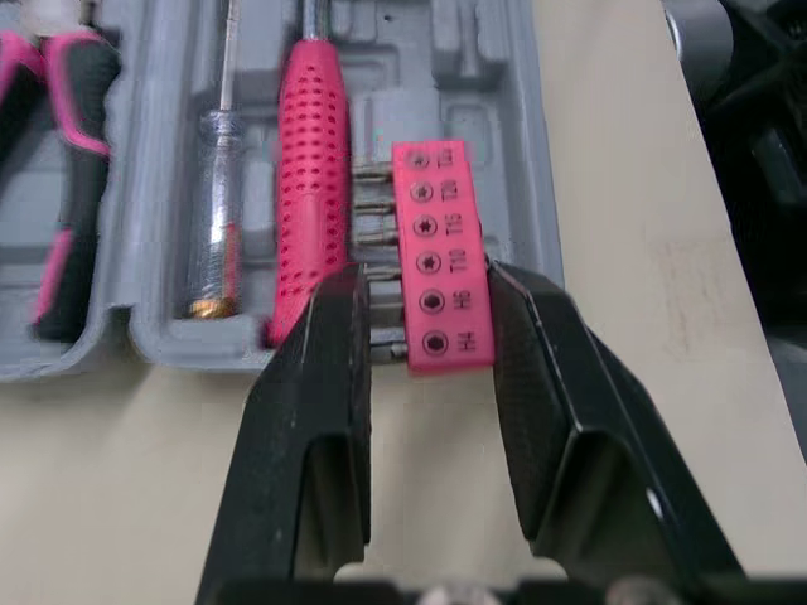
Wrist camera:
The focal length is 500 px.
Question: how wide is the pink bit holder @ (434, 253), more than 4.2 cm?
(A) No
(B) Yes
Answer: A

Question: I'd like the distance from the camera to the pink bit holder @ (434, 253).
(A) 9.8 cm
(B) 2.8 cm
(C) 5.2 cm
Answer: A

